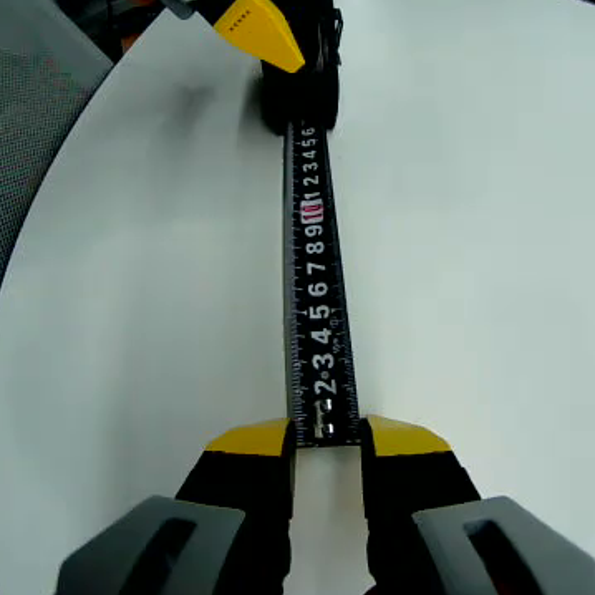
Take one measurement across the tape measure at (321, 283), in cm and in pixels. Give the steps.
Physical size ≈ 2.4 cm
Endpoints: (286, 287), (343, 281)
Size in pixels = √((343 − 286)² + (287 − 281)²) = 57 px
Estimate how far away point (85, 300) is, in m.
0.164
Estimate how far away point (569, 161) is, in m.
0.190
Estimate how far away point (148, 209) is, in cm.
19.2
